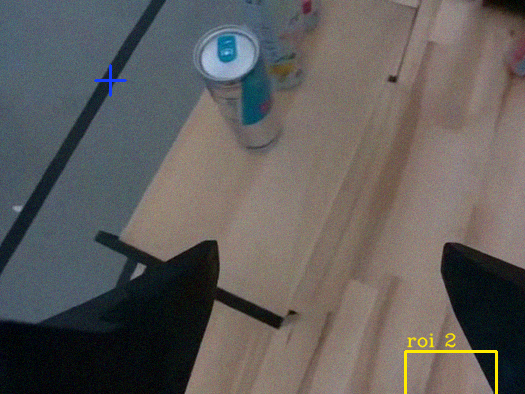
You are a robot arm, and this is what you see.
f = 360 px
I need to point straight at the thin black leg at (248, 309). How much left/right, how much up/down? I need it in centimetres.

Left: 6.3cm, then down: 14.2cm

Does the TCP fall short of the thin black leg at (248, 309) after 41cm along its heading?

No

